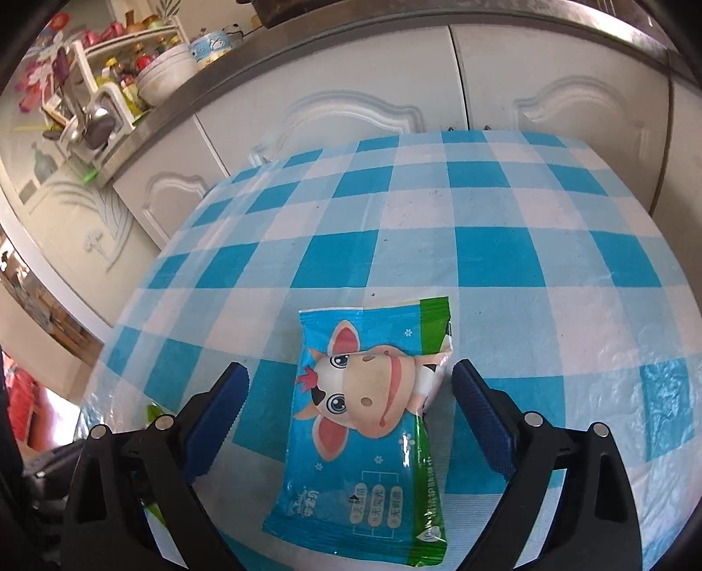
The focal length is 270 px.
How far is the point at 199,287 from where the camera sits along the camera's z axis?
22.5 centimetres

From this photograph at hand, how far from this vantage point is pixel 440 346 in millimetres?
112

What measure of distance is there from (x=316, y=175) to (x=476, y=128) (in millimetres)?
230

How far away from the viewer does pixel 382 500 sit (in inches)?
3.07

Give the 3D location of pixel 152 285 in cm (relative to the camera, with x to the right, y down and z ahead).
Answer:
(-24.6, -0.7, 26.5)

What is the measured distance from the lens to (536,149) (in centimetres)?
23.0

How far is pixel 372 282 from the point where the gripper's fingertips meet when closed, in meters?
0.060

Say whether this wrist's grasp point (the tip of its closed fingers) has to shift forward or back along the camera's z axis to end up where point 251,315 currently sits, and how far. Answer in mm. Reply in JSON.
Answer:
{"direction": "forward", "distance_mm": 52}

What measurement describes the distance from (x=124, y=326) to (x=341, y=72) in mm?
416

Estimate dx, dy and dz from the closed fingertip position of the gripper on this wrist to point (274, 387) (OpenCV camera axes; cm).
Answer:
(-4.5, 1.7, 1.2)

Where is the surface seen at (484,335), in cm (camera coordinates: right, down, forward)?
(6.7, 2.3, 12.7)

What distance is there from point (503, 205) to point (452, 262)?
0.077 meters

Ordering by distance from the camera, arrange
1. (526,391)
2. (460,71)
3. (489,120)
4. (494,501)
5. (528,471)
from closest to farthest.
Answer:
1. (528,471)
2. (494,501)
3. (526,391)
4. (460,71)
5. (489,120)

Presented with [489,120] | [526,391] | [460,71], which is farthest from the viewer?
[489,120]

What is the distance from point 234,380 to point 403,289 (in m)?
0.107

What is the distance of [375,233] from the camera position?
0.200 metres

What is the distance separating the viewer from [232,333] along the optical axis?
17.6cm

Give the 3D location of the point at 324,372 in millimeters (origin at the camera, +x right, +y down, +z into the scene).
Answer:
(-12, 36, 116)

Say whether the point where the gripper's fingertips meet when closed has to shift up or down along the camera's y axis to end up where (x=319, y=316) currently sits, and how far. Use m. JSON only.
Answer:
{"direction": "up", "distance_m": 0.024}

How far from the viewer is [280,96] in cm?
30.5

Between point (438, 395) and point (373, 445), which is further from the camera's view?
point (438, 395)

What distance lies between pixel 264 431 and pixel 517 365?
0.134 metres

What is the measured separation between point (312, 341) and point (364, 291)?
0.054m

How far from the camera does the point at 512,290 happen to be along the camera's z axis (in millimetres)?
137

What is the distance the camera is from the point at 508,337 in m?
0.121
